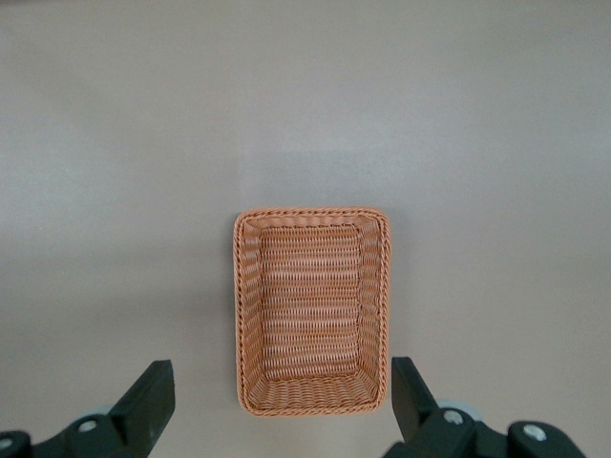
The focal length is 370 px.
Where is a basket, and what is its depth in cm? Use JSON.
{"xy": [310, 266], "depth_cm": 63.3}
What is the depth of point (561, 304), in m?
0.658
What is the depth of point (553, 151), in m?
0.629
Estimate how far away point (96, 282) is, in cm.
62.2
